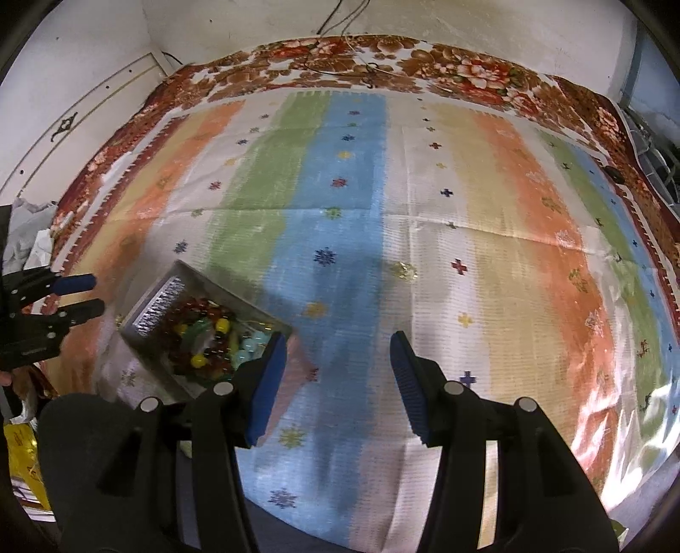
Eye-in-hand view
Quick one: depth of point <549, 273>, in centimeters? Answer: I'd estimate 24.5 cm.
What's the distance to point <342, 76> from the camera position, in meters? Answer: I'd say 0.577 m.
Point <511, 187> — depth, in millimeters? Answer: 321 mm or so.
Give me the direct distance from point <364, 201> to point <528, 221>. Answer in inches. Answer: ~9.2 in
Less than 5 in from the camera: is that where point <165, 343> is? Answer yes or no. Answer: No.
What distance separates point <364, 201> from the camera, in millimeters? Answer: Maybe 308 mm.
